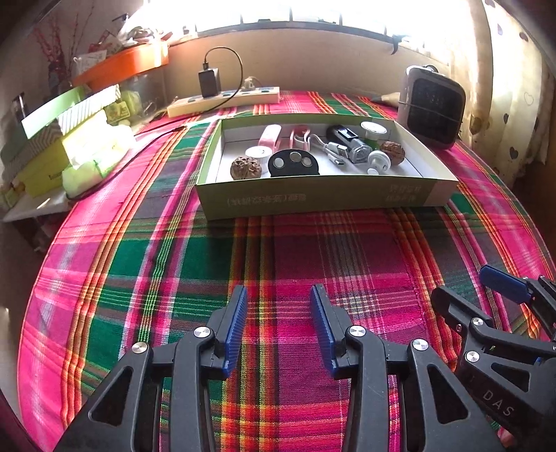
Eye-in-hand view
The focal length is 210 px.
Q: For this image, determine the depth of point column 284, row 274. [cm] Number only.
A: 13.7
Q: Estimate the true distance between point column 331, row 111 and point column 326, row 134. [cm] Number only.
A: 15.5
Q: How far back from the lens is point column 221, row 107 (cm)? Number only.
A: 38.2
